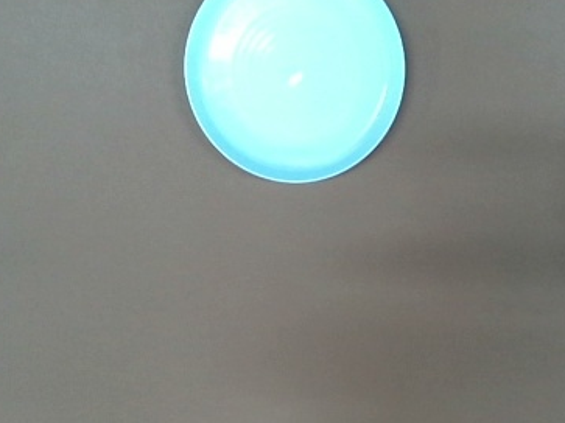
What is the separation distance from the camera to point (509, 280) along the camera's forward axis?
0.557 meters

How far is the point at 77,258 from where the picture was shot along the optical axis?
58.6 centimetres

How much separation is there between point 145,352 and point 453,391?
310mm

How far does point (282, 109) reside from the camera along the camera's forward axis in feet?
1.759

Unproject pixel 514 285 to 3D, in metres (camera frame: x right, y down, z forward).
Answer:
(0.222, 0.070, 0.557)

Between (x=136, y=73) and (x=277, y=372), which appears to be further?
(x=277, y=372)

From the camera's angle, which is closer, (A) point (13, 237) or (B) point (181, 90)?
(B) point (181, 90)

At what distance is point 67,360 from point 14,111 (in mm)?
242

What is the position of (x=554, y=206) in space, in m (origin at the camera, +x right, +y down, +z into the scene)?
(0.251, -0.005, 0.539)

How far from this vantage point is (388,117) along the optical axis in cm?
52.3

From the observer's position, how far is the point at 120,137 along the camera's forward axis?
0.559 m

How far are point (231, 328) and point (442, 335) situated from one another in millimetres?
207

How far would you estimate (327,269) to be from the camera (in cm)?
56.9

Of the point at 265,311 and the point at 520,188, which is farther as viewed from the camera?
the point at 265,311

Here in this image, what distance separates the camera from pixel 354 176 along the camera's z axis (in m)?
0.549

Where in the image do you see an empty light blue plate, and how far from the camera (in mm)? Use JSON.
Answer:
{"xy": [294, 66], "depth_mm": 527}

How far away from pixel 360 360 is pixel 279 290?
107mm

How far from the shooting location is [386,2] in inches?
20.33
